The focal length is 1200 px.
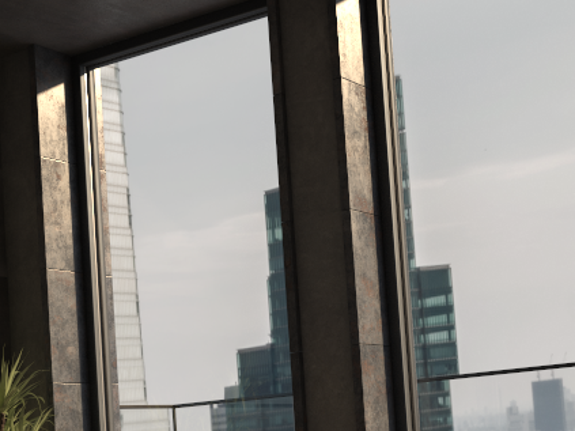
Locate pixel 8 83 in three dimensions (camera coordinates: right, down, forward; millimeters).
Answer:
(-1492, -693, 6840)

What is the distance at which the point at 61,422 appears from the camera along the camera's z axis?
6.35 metres

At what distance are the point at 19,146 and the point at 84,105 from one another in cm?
42

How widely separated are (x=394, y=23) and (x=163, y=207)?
5.24 ft

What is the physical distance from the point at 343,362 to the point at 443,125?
1.16m

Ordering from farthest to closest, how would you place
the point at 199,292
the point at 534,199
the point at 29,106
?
the point at 29,106
the point at 199,292
the point at 534,199

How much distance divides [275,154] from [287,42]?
1.91 ft

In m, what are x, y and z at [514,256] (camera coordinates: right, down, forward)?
(0.99, 0.17, 5.19)

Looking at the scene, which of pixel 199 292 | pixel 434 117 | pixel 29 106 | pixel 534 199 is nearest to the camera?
pixel 534 199

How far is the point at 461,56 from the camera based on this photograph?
5.48 metres

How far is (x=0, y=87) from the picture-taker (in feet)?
22.6

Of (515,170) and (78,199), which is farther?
(78,199)

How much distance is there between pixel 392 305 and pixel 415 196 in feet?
1.67

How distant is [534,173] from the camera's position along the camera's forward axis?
17.0ft

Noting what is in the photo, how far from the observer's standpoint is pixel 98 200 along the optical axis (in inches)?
265

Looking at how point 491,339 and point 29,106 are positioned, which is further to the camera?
point 29,106

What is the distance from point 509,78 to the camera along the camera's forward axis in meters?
5.33

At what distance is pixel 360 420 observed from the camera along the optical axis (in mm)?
5203

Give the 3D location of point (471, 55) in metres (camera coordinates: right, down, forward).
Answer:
(0.82, -0.71, 5.45)

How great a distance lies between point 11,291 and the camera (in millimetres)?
6653

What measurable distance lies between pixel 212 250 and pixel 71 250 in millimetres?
889

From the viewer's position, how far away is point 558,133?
5149 mm

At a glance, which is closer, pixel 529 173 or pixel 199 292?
pixel 529 173
